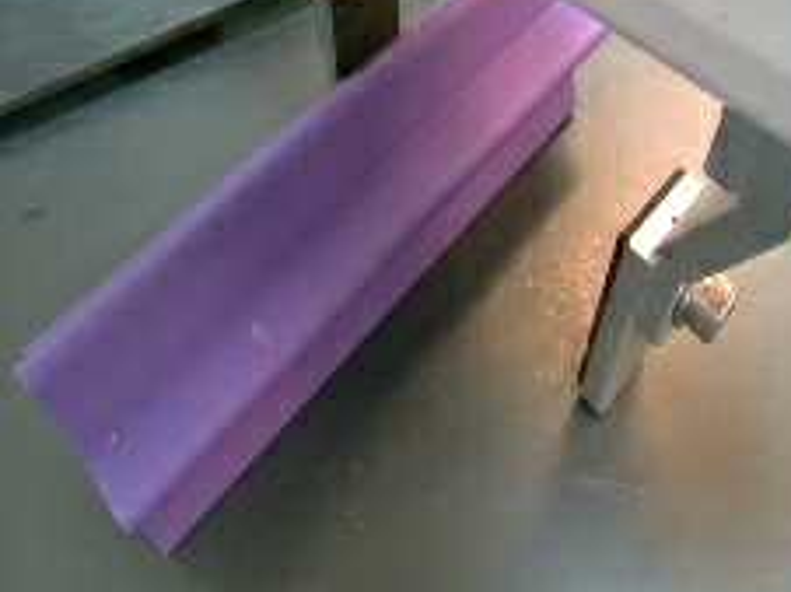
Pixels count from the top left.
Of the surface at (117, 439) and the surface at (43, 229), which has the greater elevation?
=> surface at (117, 439)
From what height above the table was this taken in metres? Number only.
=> 0.114
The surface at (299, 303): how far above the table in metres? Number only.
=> 0.027
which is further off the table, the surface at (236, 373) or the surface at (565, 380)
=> surface at (236, 373)
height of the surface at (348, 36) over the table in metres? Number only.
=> 0.029
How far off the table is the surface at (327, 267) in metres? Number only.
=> 0.027
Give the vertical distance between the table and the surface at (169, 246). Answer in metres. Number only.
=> 0.041
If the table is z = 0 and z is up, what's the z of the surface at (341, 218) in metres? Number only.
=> 0.027
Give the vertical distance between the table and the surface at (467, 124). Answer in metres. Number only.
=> 0.026
